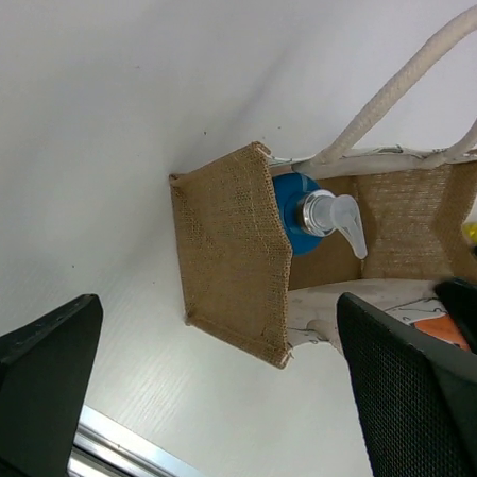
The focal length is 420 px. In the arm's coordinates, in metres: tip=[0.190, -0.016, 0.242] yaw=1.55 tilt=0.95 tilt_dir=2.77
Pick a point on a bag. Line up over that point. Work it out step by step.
Bag: pixel (239, 267)
Where the gripper would land: (103, 273)
Error right in the image: about 0.080 m
Error up in the image: about 0.008 m
Image right, in the arm's axes = (cos(yaw), sin(yaw)) = (cos(1.55), sin(1.55)) = (0.021, 1.000)
Image up, in the arm's axes = (-sin(yaw), cos(yaw)) = (-1.000, 0.021)
Move = error right * image right + error up * image up = 0.080 * (0.021, 1.000) + 0.008 * (-1.000, 0.021) = (-0.006, 0.080) m
New position = tip + move = (0.190, -0.016) + (-0.006, 0.080) = (0.184, 0.064) m
Distance to move = sqrt((-0.006)^2 + 0.080^2) = 0.080 m
Already lined up (within 0.02 m)? 0.080 >= 0.02, so no
